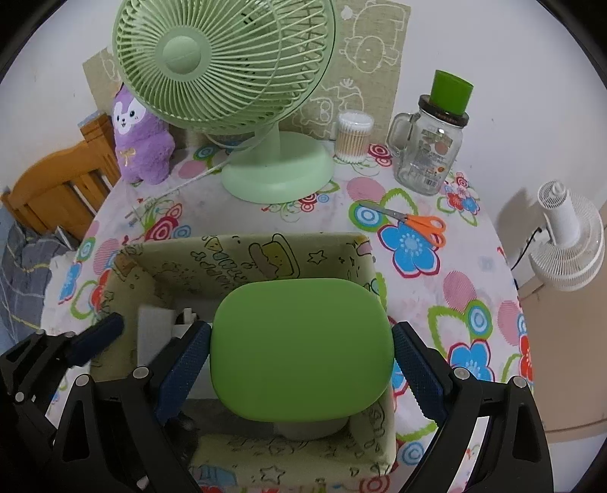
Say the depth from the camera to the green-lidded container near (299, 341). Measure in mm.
104 mm
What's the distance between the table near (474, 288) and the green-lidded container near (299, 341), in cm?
25.3 cm
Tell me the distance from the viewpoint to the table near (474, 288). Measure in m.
0.233 m
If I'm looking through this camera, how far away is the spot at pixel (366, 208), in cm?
29.7 cm
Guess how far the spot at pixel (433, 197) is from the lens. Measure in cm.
31.4 cm
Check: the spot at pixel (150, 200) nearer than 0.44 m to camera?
Yes
